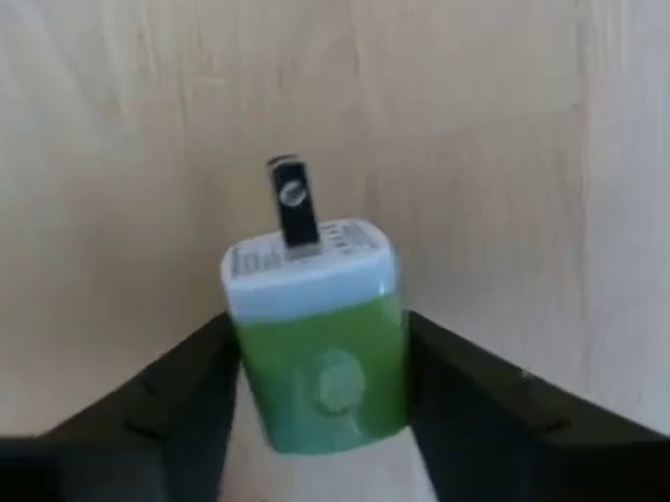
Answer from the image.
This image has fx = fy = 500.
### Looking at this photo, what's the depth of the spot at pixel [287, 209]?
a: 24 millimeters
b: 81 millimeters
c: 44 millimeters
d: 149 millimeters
b

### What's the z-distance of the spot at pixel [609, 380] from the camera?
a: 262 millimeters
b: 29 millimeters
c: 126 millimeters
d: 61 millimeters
c

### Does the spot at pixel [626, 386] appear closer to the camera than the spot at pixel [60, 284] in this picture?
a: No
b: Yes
a

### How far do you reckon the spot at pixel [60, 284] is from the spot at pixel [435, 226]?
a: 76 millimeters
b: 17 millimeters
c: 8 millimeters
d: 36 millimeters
a

